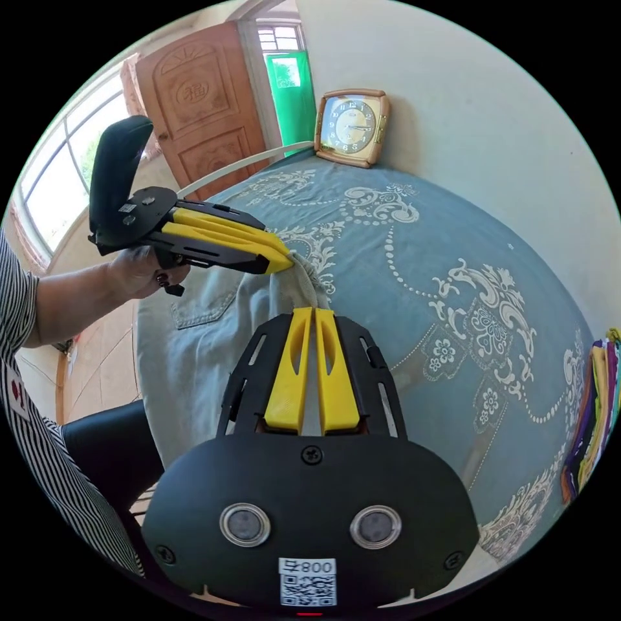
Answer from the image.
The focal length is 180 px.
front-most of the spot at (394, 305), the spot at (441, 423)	The spot at (441, 423).
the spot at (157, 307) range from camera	32.1 cm.
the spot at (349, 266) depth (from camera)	36.6 cm.
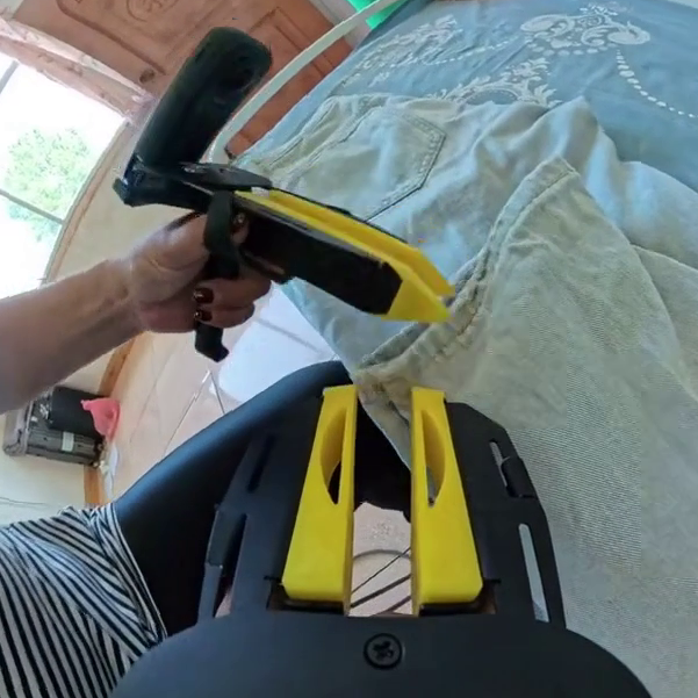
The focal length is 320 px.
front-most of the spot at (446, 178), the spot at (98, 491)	The spot at (446, 178).
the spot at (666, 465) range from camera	13.0 cm.
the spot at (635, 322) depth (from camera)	16.8 cm.
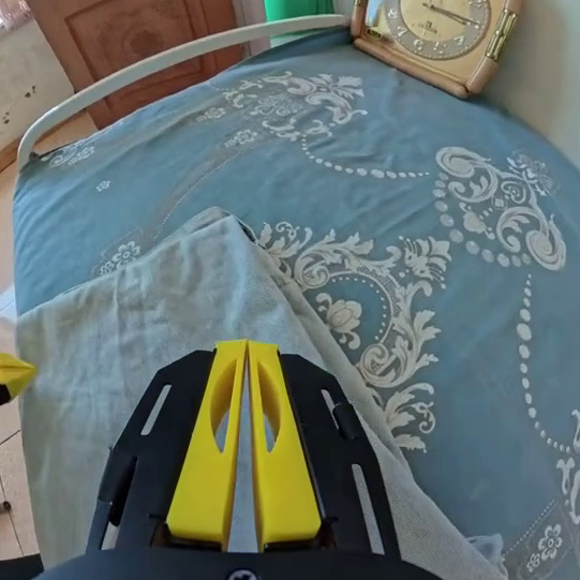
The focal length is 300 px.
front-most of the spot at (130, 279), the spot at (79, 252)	The spot at (130, 279).
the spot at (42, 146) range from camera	195.2 cm.
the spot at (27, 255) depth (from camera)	39.9 cm.
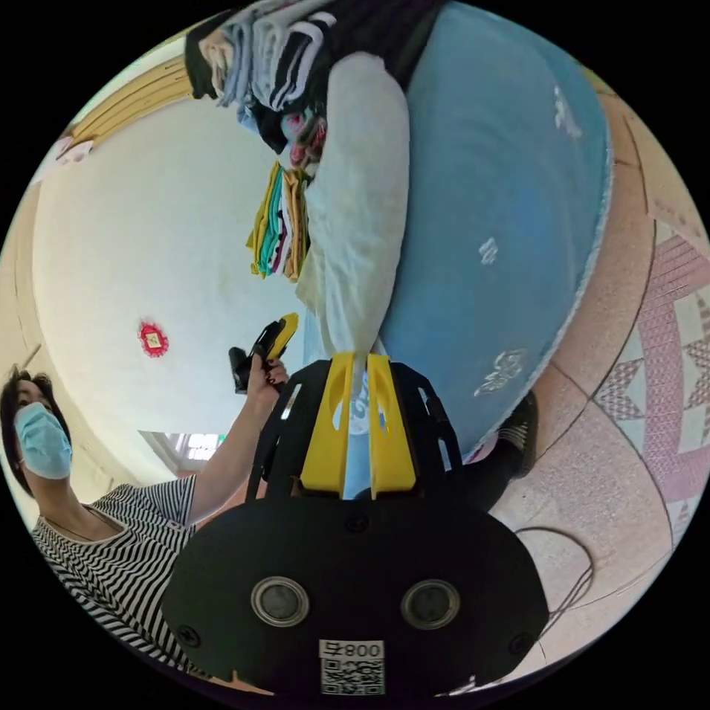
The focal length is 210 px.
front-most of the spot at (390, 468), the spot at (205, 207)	The spot at (390, 468).
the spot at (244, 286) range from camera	112.0 cm.
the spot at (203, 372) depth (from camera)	138.2 cm.
